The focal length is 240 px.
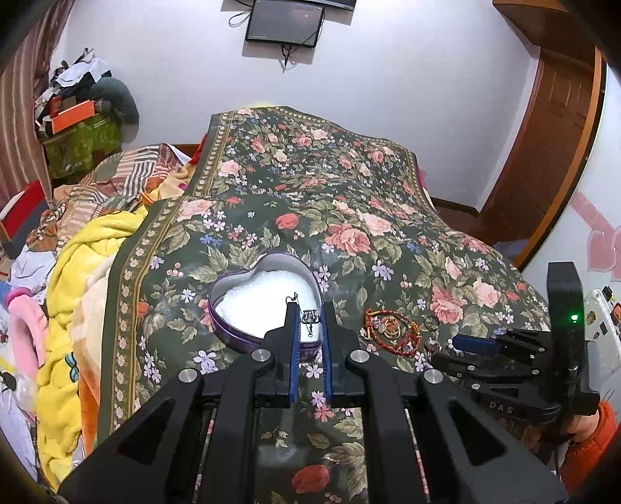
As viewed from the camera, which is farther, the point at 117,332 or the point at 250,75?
the point at 250,75

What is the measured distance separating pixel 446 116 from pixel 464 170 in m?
0.556

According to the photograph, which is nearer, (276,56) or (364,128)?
(276,56)

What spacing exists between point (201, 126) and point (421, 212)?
1.350 m

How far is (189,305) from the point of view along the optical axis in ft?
0.636

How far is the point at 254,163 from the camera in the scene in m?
0.533

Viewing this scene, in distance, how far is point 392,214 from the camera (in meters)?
0.452

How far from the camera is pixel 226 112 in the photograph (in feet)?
1.866

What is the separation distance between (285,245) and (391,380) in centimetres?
21.8

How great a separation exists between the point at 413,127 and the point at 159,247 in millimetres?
1715

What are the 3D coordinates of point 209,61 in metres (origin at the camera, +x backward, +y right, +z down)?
(-0.957, -0.586, -1.088)

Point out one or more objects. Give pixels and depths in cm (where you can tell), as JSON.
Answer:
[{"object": "purple heart-shaped tin", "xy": [233, 333], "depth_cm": 16.6}, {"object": "small silver earring", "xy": [311, 319], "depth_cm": 12.0}, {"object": "yellow blanket", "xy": [78, 291]}, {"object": "wooden door", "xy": [551, 136]}, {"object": "floral bedspread", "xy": [349, 233], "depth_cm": 29.6}]

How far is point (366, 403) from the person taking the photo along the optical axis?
0.202 feet

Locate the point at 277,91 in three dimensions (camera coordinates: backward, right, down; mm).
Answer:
(-1177, -202, -937)

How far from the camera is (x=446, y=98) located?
4.099 ft

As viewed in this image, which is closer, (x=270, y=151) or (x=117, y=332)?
(x=117, y=332)

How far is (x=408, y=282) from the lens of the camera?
0.274m

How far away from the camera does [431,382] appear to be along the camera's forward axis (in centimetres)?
6.1
